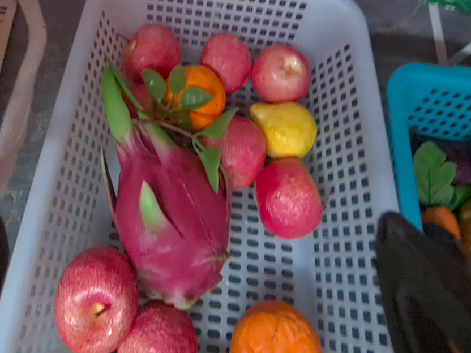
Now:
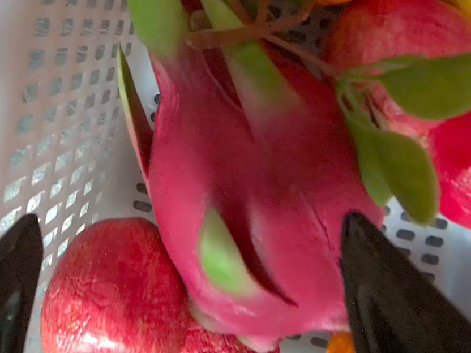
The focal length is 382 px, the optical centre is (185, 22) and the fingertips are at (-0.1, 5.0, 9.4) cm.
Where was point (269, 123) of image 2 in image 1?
[167, 155]
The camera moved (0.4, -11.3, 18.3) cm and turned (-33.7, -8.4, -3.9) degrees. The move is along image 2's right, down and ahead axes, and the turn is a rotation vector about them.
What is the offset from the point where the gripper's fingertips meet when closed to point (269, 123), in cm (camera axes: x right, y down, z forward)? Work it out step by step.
Match in image 1: (167, 155)
Lens distortion: small
Without the rotation = (167, 155) rotated by (33.7, 8.4, 3.9) degrees = (223, -77)
Disparity in y = -77 - 123 = -200 px
Pixels from centre = -77 - 22 = -99 px
Depth = (focal length × move down - pixels from centre × move ahead) / disparity = (382 × (-11.3) - (-99) × 18.3) / (-200) = (-4316.6 - (-1811.7)) / (-200) = -2504.9 / (-200) = 12.5 cm
Right of the camera ≈ 2.8 cm
Down from the camera ≈ 3.1 cm
From the fingertips = (right, down, depth) - fingertips = (2.8, 3.1, 12.5) - (-0.1, 5.0, 9.4) = (2.9, -1.9, 3.1) cm
Between the fingers? no
